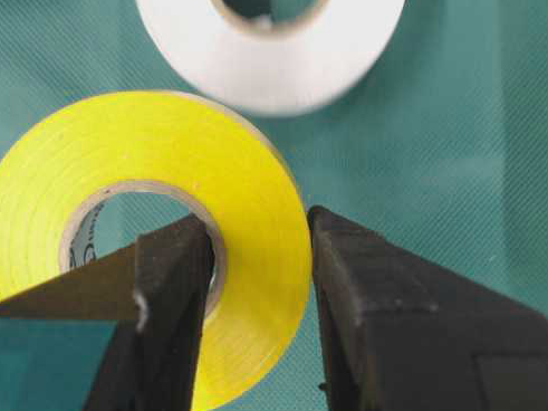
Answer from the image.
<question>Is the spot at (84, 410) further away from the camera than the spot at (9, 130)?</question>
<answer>No</answer>
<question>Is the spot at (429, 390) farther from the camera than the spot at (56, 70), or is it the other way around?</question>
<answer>The spot at (56, 70)</answer>
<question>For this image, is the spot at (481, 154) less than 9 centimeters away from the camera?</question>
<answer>No</answer>
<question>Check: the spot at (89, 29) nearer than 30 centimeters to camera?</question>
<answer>Yes</answer>
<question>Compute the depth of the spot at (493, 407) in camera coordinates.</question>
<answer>7.8 centimeters</answer>
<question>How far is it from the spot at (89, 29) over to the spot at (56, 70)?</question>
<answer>1.6 centimeters</answer>
